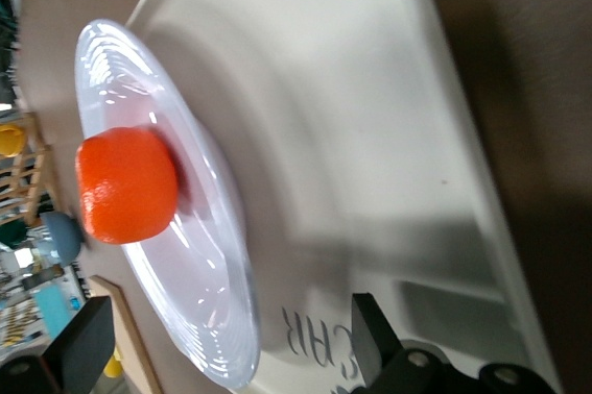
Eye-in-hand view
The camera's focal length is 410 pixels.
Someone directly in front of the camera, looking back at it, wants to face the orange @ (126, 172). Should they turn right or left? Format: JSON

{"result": "right"}

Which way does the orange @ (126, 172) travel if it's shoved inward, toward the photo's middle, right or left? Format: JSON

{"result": "right"}

